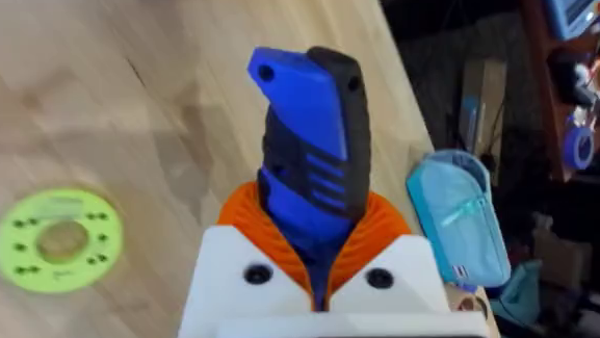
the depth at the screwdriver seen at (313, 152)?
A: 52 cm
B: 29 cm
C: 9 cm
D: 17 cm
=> D
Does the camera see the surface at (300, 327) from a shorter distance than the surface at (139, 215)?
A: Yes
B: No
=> A
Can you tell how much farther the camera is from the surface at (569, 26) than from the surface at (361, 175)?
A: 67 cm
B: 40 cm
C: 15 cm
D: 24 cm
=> A
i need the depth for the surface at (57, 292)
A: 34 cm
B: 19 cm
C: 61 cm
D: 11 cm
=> A
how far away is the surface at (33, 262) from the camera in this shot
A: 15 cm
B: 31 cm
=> B
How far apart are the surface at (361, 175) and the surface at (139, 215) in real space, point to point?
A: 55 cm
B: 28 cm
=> B
